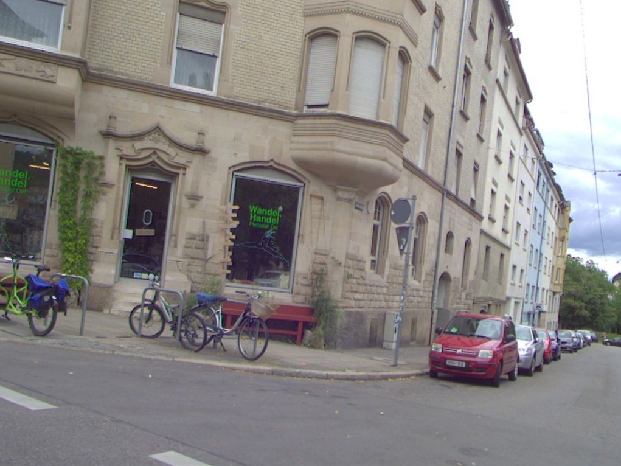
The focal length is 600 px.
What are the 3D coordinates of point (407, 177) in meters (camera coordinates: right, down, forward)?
(3.13, -1.69, 19.10)

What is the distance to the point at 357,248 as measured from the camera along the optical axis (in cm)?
1582

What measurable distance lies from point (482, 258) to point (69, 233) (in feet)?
72.8

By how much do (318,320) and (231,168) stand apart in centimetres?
412

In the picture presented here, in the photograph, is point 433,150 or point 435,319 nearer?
point 433,150

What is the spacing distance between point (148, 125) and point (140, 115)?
258mm

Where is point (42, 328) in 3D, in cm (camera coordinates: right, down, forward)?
(-426, 148, 980)

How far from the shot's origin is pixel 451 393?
1054 cm

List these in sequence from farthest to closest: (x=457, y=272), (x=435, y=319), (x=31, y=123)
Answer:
1. (x=457, y=272)
2. (x=435, y=319)
3. (x=31, y=123)

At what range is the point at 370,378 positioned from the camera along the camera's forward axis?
11062mm

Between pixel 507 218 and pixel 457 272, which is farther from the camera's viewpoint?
pixel 507 218

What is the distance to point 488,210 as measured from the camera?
3104 centimetres

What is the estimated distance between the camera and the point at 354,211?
610 inches

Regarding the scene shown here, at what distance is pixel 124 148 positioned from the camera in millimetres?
14041

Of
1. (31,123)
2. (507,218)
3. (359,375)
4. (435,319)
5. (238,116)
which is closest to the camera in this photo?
(359,375)

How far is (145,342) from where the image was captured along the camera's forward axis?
33.3 ft

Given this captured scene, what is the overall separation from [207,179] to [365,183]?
13.1 feet

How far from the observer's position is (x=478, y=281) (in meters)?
30.3

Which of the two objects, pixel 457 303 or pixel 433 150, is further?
pixel 457 303

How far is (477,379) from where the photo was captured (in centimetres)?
1374

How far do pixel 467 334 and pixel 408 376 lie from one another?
1.73 m

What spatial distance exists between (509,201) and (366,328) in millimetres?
23408

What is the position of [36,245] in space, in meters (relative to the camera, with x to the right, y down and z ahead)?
(-6.07, 0.29, 13.71)
